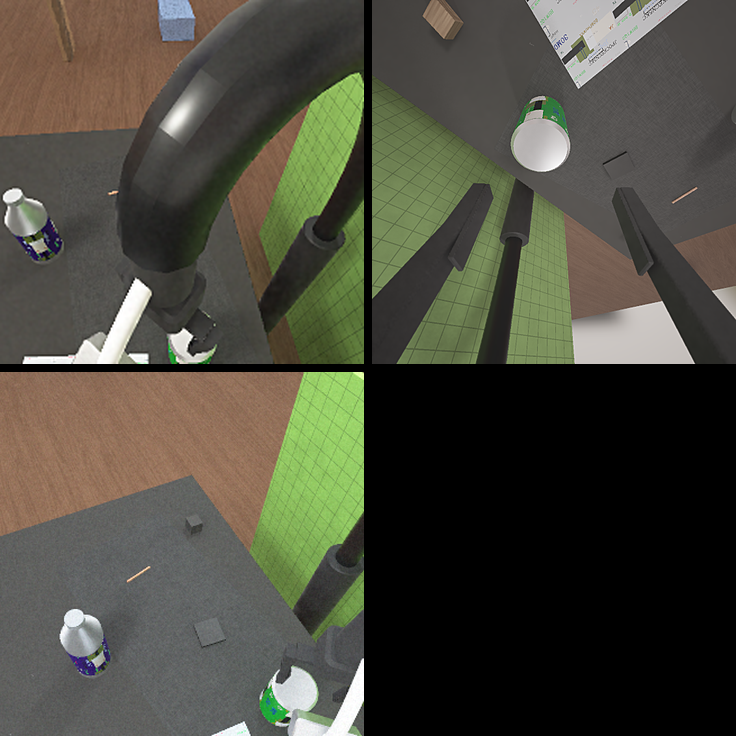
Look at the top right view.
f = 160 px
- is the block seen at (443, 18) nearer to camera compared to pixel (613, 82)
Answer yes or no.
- yes
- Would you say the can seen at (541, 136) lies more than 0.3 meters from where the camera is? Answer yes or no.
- no
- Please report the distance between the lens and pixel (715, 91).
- That's 26.3 centimeters.
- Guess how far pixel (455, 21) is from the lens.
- I'd say 19.2 centimeters.
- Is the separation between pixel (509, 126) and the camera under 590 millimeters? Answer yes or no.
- yes
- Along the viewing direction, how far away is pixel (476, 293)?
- Estimated at 47.8 centimeters.
